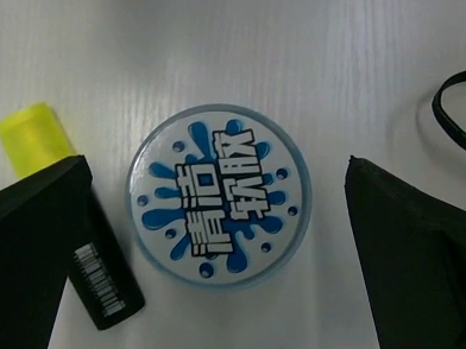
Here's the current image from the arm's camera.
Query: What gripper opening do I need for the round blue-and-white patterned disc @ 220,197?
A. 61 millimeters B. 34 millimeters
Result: A
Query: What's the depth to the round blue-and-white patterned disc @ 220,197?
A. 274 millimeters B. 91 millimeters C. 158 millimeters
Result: C
